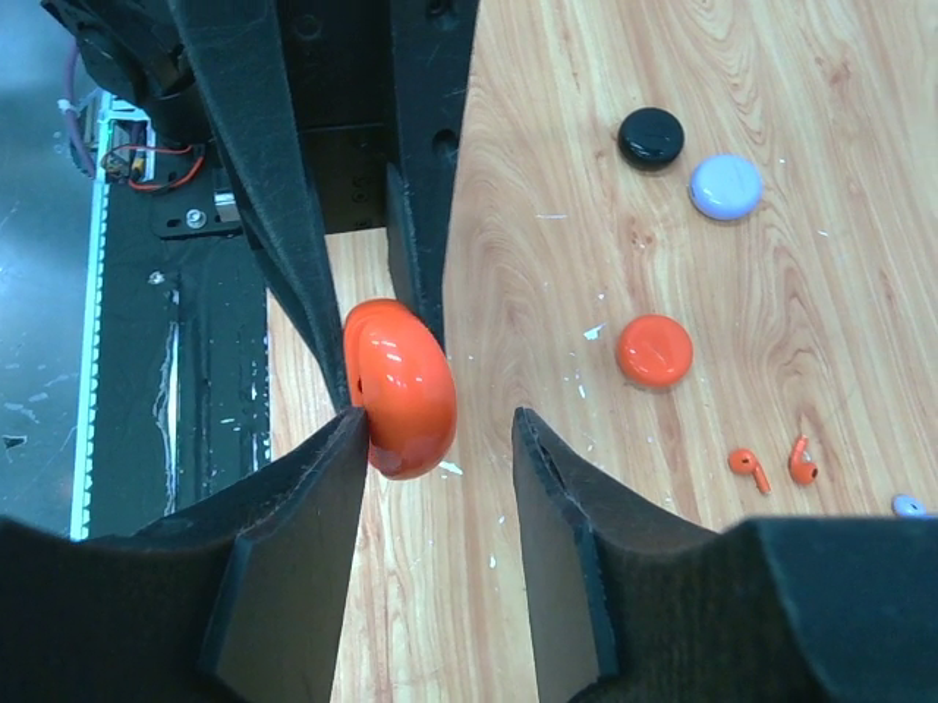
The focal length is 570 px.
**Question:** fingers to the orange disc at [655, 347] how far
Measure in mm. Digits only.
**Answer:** 261

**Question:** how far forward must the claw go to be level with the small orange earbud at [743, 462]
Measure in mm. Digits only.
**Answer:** 99

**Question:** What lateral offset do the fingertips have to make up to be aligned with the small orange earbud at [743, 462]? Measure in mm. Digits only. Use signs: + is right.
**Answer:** 187

